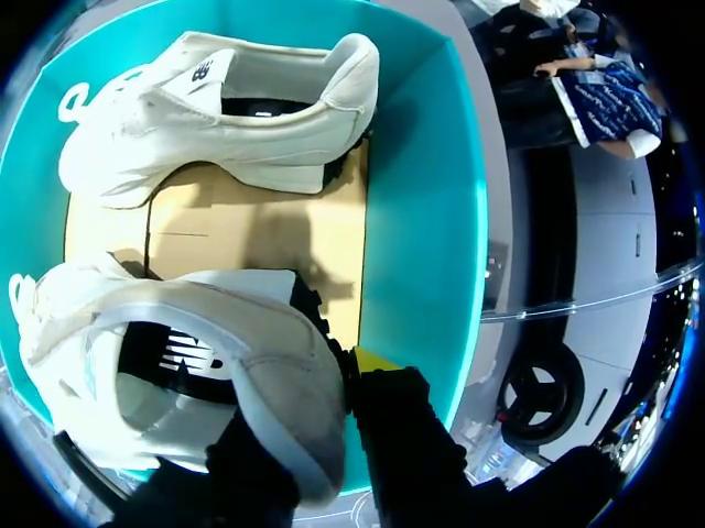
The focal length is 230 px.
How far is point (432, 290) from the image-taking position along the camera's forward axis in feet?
0.417

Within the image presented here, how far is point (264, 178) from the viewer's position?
0.169m

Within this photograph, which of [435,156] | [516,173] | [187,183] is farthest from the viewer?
[516,173]

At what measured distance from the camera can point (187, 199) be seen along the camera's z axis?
169mm

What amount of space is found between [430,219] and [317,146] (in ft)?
0.268

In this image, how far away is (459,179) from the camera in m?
0.106

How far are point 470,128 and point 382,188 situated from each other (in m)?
0.102

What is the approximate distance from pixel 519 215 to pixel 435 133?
6.274 ft

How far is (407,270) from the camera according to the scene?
15.4cm

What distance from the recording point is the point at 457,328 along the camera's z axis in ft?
0.343

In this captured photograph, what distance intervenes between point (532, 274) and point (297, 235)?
2.181 meters

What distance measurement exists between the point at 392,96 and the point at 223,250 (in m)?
0.205

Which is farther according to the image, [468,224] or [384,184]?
[384,184]

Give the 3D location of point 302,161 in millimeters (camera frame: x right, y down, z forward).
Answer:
(-29, -70, 148)

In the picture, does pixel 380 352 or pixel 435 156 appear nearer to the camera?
pixel 435 156

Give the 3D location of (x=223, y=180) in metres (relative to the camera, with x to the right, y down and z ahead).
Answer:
(-0.108, -0.073, 0.179)

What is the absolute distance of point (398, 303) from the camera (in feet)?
0.532

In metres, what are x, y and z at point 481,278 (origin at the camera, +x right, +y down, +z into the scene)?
(0.065, 0.007, 0.097)

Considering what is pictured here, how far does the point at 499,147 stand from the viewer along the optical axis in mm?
304

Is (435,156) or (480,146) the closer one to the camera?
(480,146)

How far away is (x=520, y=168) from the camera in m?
1.457

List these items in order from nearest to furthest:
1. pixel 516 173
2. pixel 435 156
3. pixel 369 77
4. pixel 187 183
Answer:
pixel 369 77, pixel 435 156, pixel 187 183, pixel 516 173

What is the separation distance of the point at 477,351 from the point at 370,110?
1.178 ft
